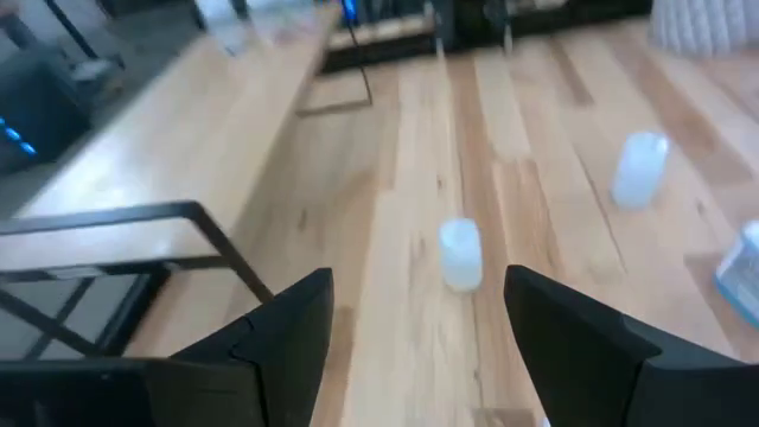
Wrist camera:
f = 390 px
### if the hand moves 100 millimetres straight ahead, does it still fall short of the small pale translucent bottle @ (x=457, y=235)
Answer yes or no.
yes

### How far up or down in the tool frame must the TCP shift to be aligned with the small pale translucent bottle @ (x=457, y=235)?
Move the gripper 56 millimetres down.

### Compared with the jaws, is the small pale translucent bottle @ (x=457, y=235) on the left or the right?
Should be right.

